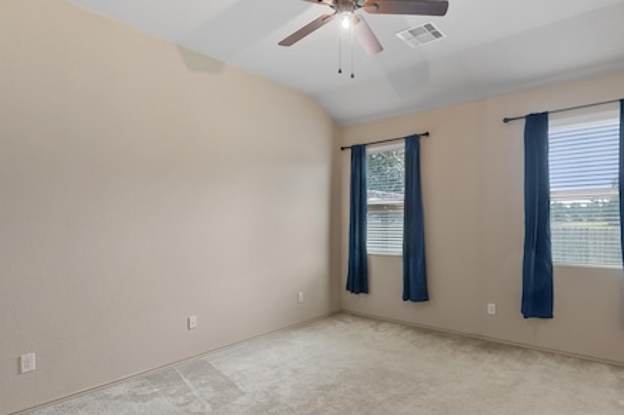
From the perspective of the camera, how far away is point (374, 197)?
5.12m

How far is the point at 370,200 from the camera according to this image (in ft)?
16.9

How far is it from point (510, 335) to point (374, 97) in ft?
10.2

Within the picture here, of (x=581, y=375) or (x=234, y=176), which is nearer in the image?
(x=581, y=375)

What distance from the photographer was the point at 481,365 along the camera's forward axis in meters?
3.23

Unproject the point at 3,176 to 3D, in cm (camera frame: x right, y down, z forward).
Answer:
(-205, -20, 265)

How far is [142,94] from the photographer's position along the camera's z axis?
134 inches

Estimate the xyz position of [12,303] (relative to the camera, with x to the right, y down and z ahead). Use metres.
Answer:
(-2.02, 0.65, 2.65)

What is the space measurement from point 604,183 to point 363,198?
2649 millimetres

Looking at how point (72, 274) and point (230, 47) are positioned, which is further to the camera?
point (230, 47)

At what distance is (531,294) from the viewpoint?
3.54 metres

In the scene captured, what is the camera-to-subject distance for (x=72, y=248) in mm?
2944

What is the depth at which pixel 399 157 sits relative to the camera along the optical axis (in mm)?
4896

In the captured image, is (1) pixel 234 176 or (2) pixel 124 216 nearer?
(2) pixel 124 216

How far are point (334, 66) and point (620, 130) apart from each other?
2745mm

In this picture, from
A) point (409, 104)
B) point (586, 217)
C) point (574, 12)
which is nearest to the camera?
point (574, 12)

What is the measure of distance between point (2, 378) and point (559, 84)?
204 inches

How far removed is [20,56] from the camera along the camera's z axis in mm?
2761

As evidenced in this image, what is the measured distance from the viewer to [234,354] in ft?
12.1

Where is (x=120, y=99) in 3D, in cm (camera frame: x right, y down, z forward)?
(-158, -90, 327)

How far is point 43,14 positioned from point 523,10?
3561mm

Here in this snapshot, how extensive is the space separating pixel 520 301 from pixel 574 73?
2.28 m

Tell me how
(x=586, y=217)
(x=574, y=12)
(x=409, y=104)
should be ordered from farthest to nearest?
(x=409, y=104), (x=586, y=217), (x=574, y=12)
